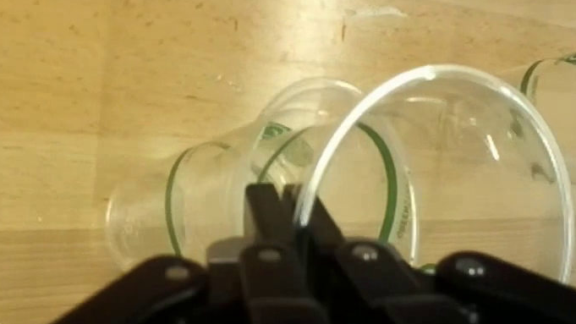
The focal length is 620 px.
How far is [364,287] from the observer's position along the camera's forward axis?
4.52 inches

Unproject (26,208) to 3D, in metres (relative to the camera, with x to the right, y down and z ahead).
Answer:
(-0.111, 0.019, 0.250)

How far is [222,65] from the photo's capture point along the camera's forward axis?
298mm

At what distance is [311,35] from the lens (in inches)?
12.78

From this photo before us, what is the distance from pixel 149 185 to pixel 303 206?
145 mm

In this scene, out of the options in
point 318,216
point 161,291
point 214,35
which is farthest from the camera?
point 214,35

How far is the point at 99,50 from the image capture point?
0.872ft

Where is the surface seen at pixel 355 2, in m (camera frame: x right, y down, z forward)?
(0.034, -0.083, 0.339)

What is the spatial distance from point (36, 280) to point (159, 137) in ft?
0.276

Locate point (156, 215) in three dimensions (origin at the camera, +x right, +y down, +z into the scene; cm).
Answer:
(-6.0, 2.4, 28.0)

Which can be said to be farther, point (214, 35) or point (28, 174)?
point (214, 35)

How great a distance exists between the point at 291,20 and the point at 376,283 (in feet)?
0.731

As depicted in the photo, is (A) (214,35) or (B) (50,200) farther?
(A) (214,35)

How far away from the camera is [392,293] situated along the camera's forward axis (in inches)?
4.41

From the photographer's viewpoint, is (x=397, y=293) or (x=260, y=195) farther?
(x=260, y=195)

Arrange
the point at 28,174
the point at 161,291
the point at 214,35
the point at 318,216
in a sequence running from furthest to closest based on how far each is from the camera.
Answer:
1. the point at 214,35
2. the point at 28,174
3. the point at 318,216
4. the point at 161,291

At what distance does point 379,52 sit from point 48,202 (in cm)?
19.2

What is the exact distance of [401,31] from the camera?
0.357 m

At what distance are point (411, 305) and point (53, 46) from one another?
0.676ft

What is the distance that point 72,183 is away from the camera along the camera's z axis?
26.0 cm

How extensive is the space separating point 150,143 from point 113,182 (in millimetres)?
25

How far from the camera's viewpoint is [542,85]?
39.3 centimetres

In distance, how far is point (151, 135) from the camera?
0.280 metres
